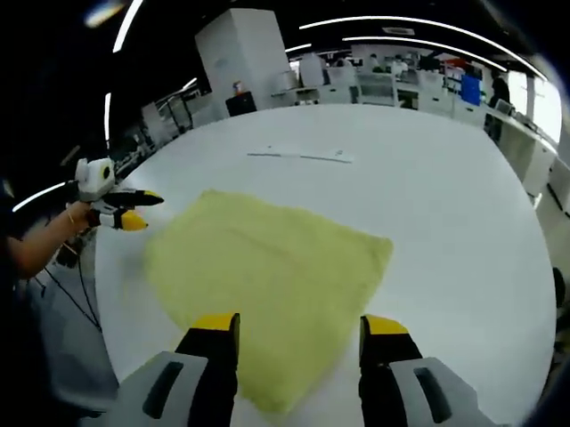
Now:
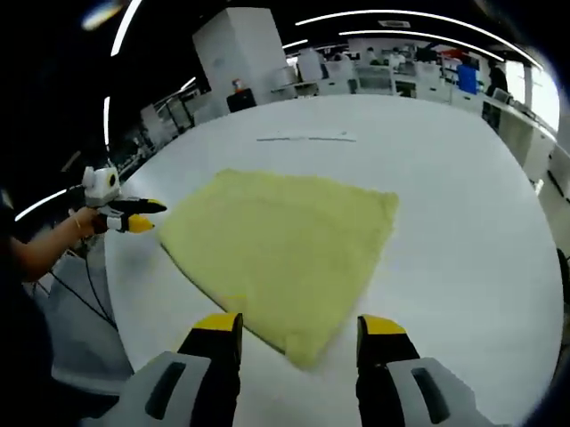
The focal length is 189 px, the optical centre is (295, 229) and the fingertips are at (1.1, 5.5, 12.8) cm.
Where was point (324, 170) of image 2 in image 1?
[314, 200]
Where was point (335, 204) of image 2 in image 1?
[321, 248]
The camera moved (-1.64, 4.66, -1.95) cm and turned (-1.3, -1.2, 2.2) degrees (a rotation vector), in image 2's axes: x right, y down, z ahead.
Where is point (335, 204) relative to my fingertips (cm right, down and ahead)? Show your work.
In image 1: (321, 248)
Lens distortion: small
Without the rotation = (321, 248) rotated by (1.3, 1.2, -2.2) degrees = (326, 243)
Shift in y = 243 − 204 = 39 px
Pixels from centre = 243 − 229 = 14 px
Depth = (focal length × move down − pixels from centre × move ahead) / shift = (189 × 4.66 − 14 × (-1.95)) / 39 = (880.74 − (-27.3)) / 39 = 908.04 / 39 = 23.3 cm
Right of the camera = (x − centre x) × depth / focal length = (335 − 295) × 23.3 / 189 = 4.9 cm
Down from the camera = (y − centre y) × depth / focal length = (204 − 229) × 23.3 / 189 = -3.1 cm
From the fingertips = (right, down, depth) − fingertips = (4.9, -3.1, 23.3) − (1.1, 5.5, 12.8) = (3.8, -8.6, 10.5) cm
Between the fingers? no
